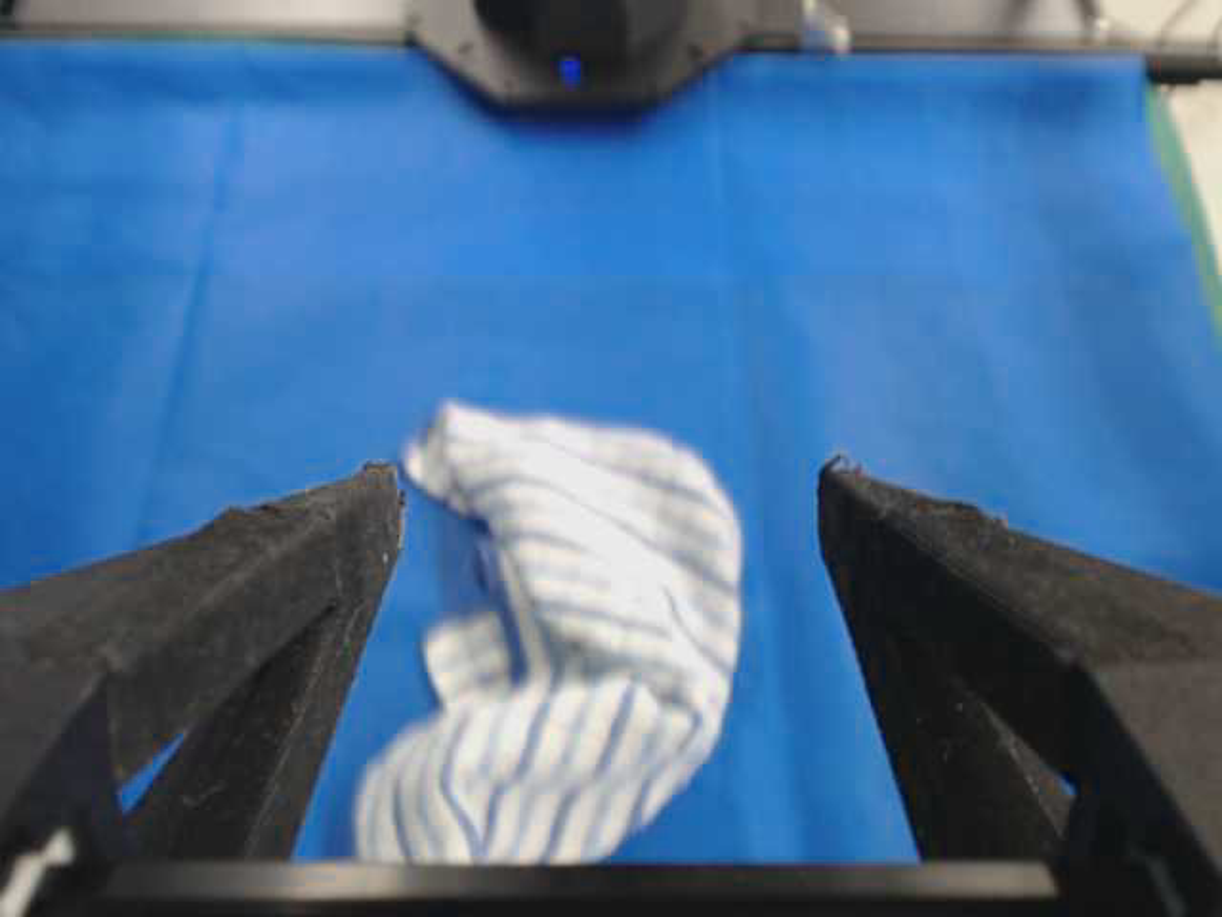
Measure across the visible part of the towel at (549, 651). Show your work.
True size ≈ 12.2 cm
Opposite edges: (428, 633), (732, 678)
Size in pixels = sqrt((732 - 428)^2 + (678 - 633)^2) = 307 px
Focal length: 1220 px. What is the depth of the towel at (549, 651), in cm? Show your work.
Depth = focal length * true size / size in pixels = 1220 * 12.2 / 307 = 48.5 cm
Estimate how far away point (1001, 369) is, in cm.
57.7
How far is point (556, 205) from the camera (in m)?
0.616
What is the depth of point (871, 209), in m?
0.621
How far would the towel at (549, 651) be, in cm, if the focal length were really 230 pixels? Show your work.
Depth = focal length * true size / size in pixels = 230 * 12.2 / 307 = 9.1 cm
